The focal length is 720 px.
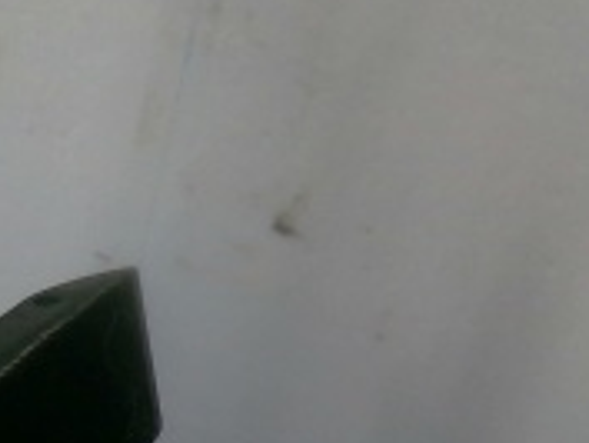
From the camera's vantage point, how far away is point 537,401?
20.1 cm

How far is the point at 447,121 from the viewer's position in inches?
7.94

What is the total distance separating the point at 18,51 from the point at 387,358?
0.141 meters

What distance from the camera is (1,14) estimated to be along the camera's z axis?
9.24 inches

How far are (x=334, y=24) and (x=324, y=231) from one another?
5.8 centimetres

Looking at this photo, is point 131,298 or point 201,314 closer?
point 131,298

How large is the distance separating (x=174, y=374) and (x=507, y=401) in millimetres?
102

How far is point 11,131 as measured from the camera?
23.8cm

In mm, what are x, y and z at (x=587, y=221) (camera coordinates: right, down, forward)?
(82, 0, 193)

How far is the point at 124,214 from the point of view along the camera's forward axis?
231mm

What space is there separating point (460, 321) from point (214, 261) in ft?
0.248

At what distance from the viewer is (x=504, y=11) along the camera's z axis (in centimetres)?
19.5

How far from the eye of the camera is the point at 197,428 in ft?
0.759

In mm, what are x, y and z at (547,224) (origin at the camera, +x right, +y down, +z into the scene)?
(72, 1, 196)

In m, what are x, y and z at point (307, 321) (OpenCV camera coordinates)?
(0.005, 0.030, 0.218)

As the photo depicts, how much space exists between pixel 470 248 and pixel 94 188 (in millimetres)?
114

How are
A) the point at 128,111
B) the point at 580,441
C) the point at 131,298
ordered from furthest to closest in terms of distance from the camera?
the point at 128,111 → the point at 580,441 → the point at 131,298

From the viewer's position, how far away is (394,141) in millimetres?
206

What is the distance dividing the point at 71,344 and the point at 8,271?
17.2 cm

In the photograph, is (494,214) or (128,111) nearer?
(494,214)

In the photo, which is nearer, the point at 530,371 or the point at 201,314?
the point at 530,371

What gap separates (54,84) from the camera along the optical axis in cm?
23.2

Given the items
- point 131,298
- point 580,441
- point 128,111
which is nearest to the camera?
point 131,298
